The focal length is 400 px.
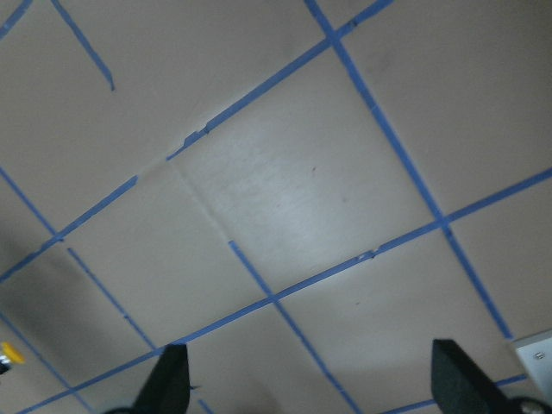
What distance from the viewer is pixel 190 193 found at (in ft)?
1.71

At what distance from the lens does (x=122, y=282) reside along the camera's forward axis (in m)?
0.61

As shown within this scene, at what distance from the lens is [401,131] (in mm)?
433

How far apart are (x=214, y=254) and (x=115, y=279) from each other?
0.18 m

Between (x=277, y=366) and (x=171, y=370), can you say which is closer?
(x=171, y=370)

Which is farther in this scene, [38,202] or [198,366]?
[198,366]

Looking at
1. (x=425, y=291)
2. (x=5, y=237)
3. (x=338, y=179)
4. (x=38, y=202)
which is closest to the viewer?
(x=338, y=179)

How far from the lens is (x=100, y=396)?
735 mm

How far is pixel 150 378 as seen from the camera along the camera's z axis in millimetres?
122

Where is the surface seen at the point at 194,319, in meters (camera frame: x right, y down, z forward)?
(-0.132, 0.175, 0.607)

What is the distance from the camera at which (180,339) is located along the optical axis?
630 millimetres

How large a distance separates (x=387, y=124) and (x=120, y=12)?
325 millimetres

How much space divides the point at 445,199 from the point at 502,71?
14.3cm

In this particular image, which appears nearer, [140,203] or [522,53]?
[522,53]

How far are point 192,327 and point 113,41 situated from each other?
412 mm

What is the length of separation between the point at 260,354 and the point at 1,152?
477 mm

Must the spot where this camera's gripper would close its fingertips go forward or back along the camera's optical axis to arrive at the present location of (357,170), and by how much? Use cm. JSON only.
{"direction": "forward", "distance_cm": 30.2}

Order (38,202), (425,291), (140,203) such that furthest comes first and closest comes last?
(38,202) > (140,203) > (425,291)

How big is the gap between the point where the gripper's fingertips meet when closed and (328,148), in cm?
32.6

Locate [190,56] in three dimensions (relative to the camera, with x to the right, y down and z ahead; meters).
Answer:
(-0.103, -0.167, 0.451)

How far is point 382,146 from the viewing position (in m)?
0.44

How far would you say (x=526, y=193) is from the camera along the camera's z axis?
0.43m

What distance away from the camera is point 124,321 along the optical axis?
642 millimetres

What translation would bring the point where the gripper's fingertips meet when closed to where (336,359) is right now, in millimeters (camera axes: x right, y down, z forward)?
(70, 164, 418)

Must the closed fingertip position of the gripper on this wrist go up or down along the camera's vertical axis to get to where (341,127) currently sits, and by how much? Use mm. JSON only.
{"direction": "up", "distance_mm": 146}

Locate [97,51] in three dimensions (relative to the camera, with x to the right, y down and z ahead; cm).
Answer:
(-21.9, -18.2, 47.3)

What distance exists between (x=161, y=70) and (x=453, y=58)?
0.32m
